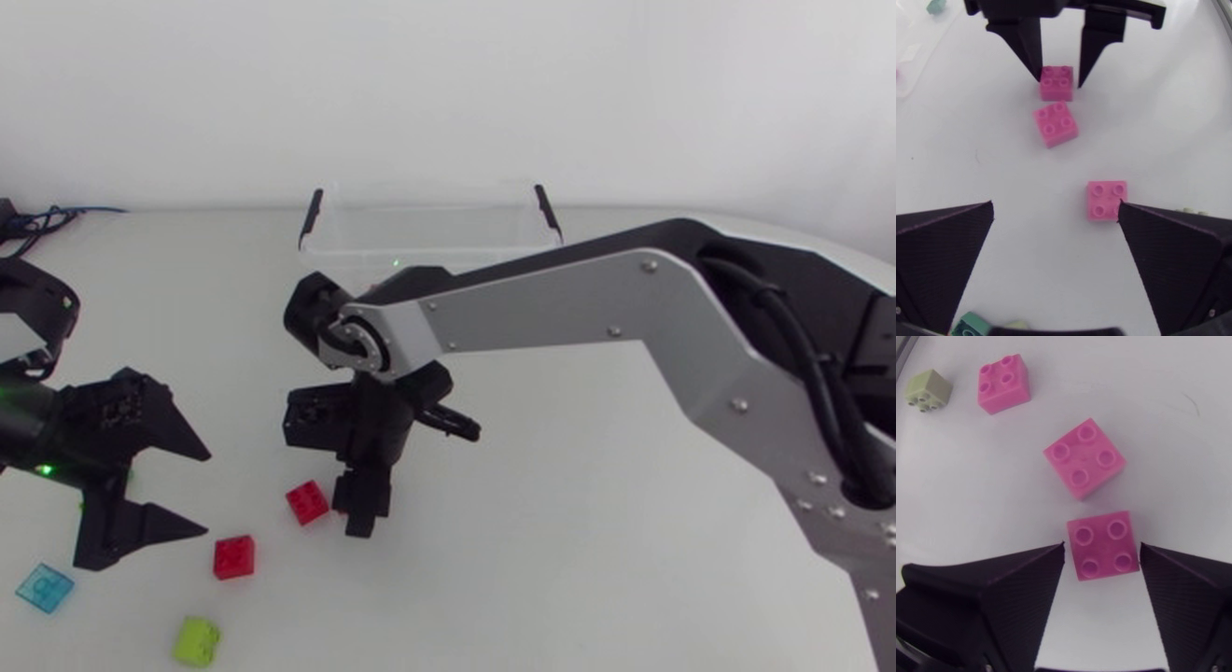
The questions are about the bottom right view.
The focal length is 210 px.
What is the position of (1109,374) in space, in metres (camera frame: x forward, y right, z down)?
(0.149, 0.033, -0.106)

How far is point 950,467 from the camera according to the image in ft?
0.582

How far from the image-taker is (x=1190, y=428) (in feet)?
0.448

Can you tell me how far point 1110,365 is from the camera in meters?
0.148

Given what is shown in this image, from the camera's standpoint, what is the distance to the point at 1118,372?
14.7cm

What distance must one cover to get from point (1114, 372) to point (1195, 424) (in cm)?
7.9

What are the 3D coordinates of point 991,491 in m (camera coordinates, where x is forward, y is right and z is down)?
(0.169, -0.060, -0.010)

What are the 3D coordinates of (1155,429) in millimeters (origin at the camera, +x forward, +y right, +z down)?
(142, 68, -56)

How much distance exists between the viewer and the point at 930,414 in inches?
7.34

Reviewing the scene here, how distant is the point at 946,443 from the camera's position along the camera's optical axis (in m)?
0.179

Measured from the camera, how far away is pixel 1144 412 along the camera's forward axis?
144 millimetres

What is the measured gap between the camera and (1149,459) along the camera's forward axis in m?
0.144

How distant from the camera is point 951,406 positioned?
180 mm

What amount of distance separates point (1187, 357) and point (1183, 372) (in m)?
0.023

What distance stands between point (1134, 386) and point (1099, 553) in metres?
0.130
